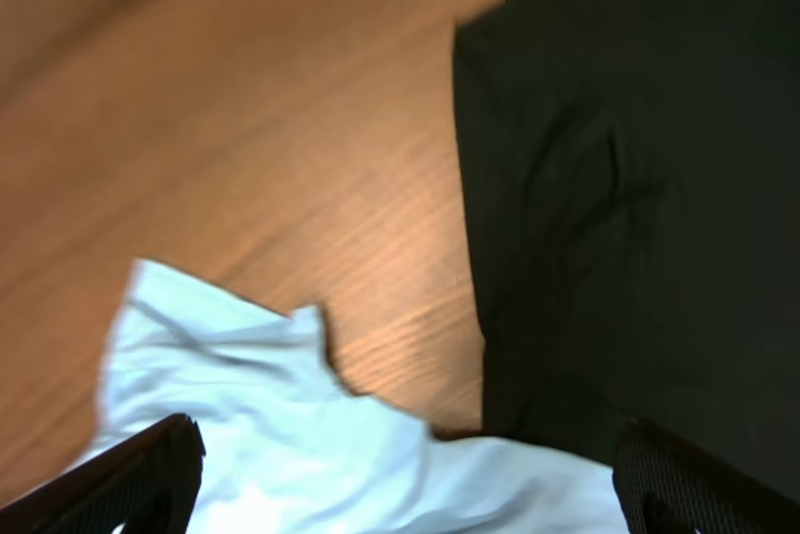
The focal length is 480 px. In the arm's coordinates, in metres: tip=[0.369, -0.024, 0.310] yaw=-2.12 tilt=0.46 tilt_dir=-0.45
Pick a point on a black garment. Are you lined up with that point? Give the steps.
Black garment: pixel (671, 119)
Where the gripper would land: (425, 317)
Gap right in the picture ~ 0.207 m
Gap up in the picture ~ 0.169 m
Picture right, in the arm's axes = (cos(yaw), sin(yaw)) = (cos(-2.12), sin(-2.12)) = (-0.522, -0.853)
Picture up, in the arm's axes = (-sin(yaw), cos(yaw)) = (0.853, -0.522)
Move = gap right * picture right + gap up * picture up = 0.207 * (-0.522, -0.853) + 0.169 * (0.853, -0.522) = (0.036, -0.265) m
Goal = tip + move = (0.369, -0.024) + (0.036, -0.265) = (0.405, -0.289) m
Distance to move = sqrt(0.036**2 + (-0.265)**2) = 0.267 m
Lined up (within 0.02 m)? 0.267 >= 0.02, so no
